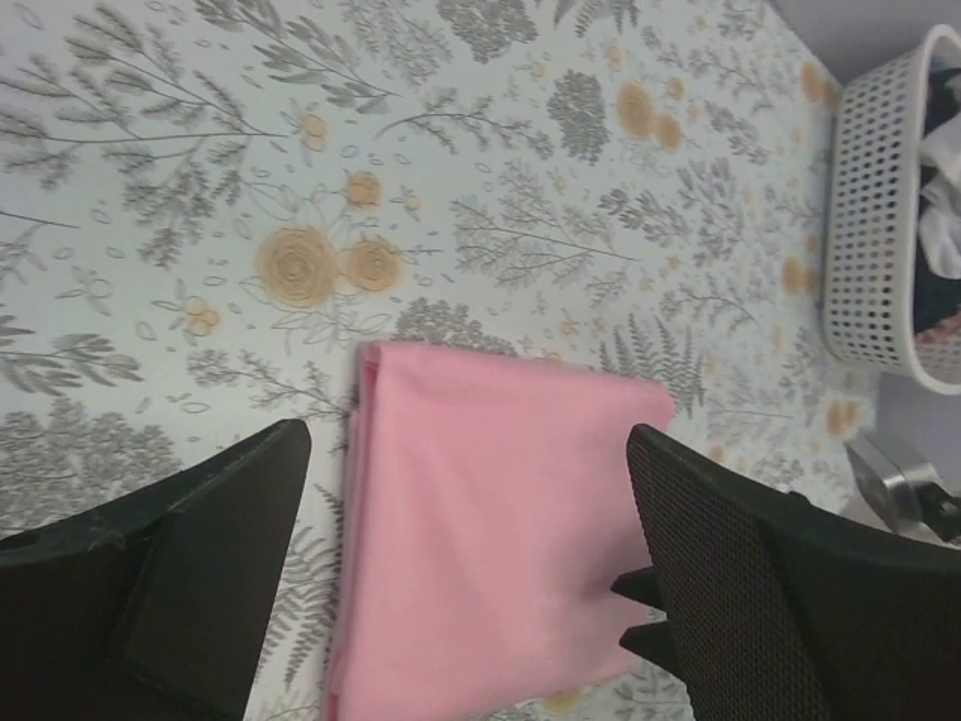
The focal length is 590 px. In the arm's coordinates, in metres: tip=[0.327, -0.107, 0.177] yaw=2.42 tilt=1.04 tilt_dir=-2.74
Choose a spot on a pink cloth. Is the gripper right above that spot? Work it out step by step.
Pink cloth: pixel (496, 526)
Spot straight below the gripper: (265, 406)
Gap right in the picture ≈ 0.127 m
Gap up in the picture ≈ -0.071 m
Picture right, in the arm's axes = (cos(yaw), sin(yaw)) = (cos(2.42), sin(2.42)) = (-0.751, 0.661)
Picture up, in the arm's axes = (-sin(yaw), cos(yaw)) = (-0.661, -0.751)
Move = gap right · picture right + gap up · picture up = 0.127 · (-0.751, 0.661) + (-0.071) · (-0.661, -0.751) = (-0.048, 0.137) m
Target = tip + move = (0.327, -0.107) + (-0.048, 0.137) = (0.279, 0.030) m
Length of the move = √((-0.048)² + 0.137²) = 0.145 m
Lined up (within 0.02 m)? 0.145 ≥ 0.02, so no
